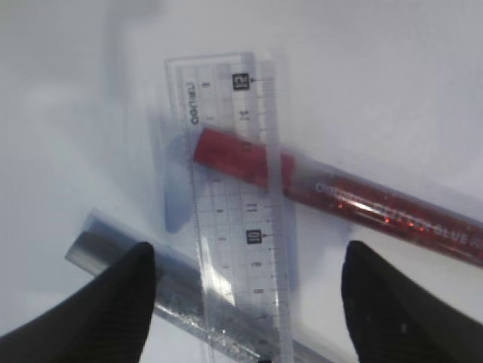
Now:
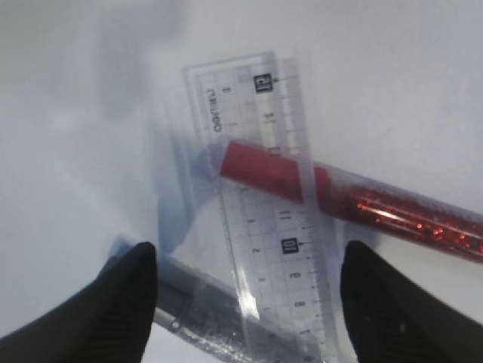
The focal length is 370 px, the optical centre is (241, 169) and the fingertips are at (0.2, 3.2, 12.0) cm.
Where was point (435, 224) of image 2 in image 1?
[405, 217]
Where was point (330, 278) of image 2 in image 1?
[291, 267]
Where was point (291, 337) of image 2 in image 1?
[249, 322]
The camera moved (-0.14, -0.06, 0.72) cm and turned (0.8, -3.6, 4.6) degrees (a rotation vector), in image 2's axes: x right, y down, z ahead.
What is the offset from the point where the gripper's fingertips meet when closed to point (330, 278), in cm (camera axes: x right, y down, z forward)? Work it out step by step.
In image 1: (291, 267)
Lens distortion: small, but the point shifts too little to triangulate reliably
Depth: about 12.8 cm
Right of the camera = (x - centre x) * depth / focal length = (330 - 241) * 12.8 / 370 = 3.1 cm
Down from the camera = (y - centre y) * depth / focal length = (278 - 169) * 12.8 / 370 = 3.8 cm
Offset = (right, down, depth) - fingertips = (3.1, 3.8, 12.8) - (0.2, 3.2, 12.0) = (2.9, 0.6, 0.8) cm
Between the fingers? maybe
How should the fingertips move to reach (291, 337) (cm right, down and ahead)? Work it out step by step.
In image 1: (249, 322)
Lens distortion: small
Without the rotation = (249, 322) rotated by (-0.8, 3.6, -4.6) degrees = (285, 327)
Shift in y = 327 - 337 = -10 px
Pixels from centre = 327 - 169 = 158 px
Depth = (focal length * move down - pixels from centre * move ahead) / shift = (370 * (-0.06) - 158 * 0.72) / (-10) = (-22.2 - 113.76) / (-10) = -135.96 / (-10) = 13.6 cm
Right of the camera = (x - centre x) * depth / focal length = (291 - 241) * 13.6 / 370 = 1.8 cm
Down from the camera = (y - centre y) * depth / focal length = (337 - 169) * 13.6 / 370 = 6.2 cm
Offset = (right, down, depth) - fingertips = (1.8, 6.2, 13.6) - (0.2, 3.2, 12.0) = (1.6, 3.0, 1.6) cm
Between the fingers? no
